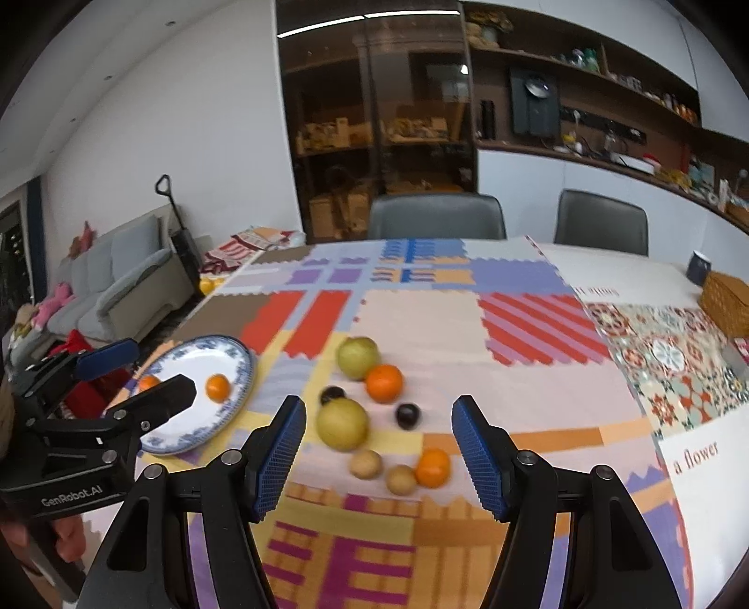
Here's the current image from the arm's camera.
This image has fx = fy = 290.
the plate or the large yellow fruit seen at 341,424 farther away ... plate
the large yellow fruit seen at 341,424 span across (millimeters) ... 49
the green fruit seen at 357,357 depth (from camera) (millimeters) ... 311
